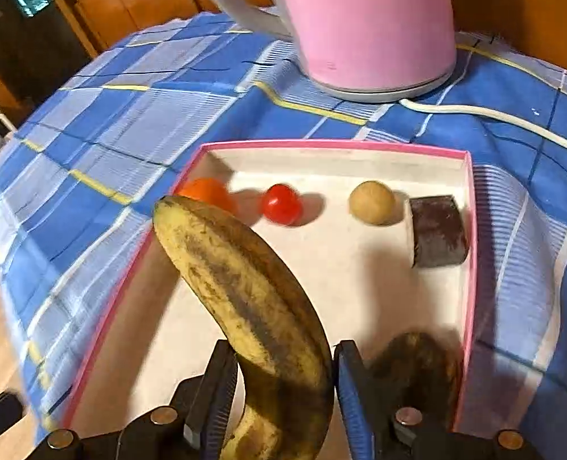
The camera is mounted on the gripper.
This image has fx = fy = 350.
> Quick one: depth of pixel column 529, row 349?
0.121 meters
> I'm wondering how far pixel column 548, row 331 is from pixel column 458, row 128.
0.158 meters
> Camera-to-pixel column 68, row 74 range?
2.261 meters
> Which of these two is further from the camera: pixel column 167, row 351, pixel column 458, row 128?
pixel column 458, row 128
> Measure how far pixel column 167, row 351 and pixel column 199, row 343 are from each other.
0.022 meters
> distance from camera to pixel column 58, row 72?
2.225 meters
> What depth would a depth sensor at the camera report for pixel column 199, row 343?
0.190 meters
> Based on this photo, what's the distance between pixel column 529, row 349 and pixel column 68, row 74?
3.136 meters
